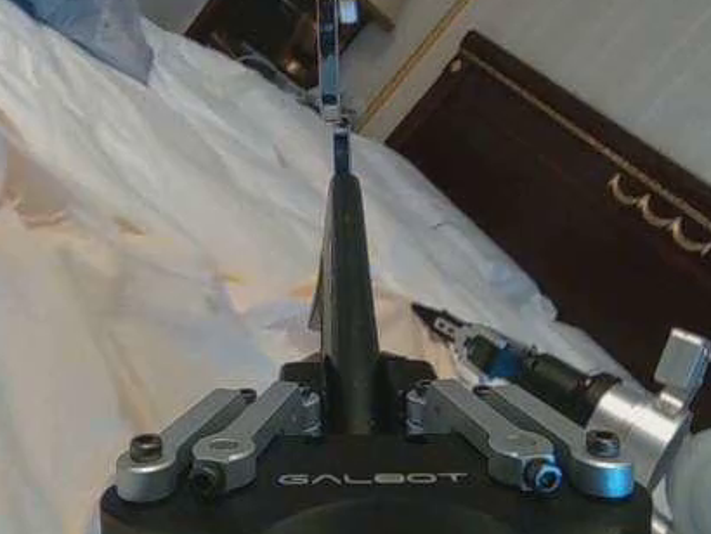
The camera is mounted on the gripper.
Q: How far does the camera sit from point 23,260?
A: 0.43 m
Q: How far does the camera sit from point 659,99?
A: 2.09 m
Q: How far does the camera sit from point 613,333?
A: 1.97 m
